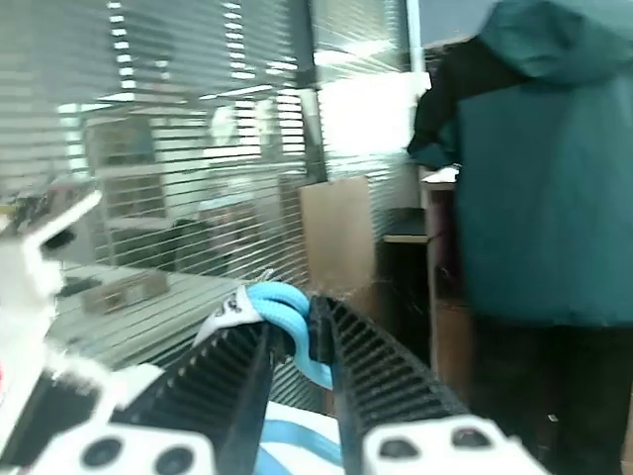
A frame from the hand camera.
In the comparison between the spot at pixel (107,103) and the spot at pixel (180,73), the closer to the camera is the spot at pixel (107,103).
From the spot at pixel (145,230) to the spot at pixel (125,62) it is 12.7 in.
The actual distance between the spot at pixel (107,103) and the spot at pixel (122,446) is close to 35.0 in.
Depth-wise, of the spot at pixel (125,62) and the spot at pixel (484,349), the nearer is the spot at pixel (125,62).
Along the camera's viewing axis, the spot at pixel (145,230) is 35.4 in out.
